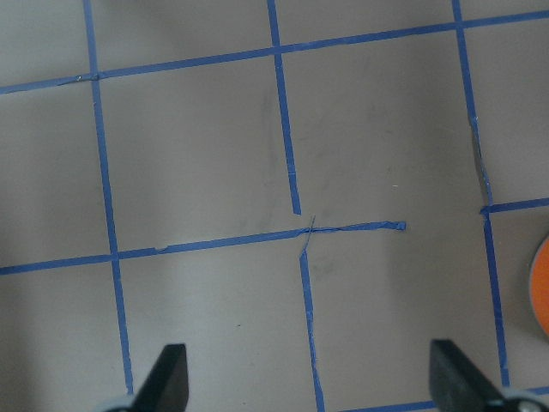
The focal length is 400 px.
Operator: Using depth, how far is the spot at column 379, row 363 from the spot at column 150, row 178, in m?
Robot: The vector from the spot at column 379, row 363 to the spot at column 150, row 178 has a length of 0.377 m.
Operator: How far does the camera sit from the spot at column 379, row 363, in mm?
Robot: From where the picture was taken, the spot at column 379, row 363 is about 505 mm away.
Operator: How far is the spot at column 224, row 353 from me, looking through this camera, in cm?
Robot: From the viewpoint of this photo, the spot at column 224, row 353 is 51.2 cm away.
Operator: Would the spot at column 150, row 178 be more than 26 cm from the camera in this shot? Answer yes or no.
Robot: yes
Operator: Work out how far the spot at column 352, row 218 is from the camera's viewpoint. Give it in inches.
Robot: From where the picture was taken, the spot at column 352, row 218 is about 20.0 in away.
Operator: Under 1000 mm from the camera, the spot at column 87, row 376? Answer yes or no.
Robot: yes
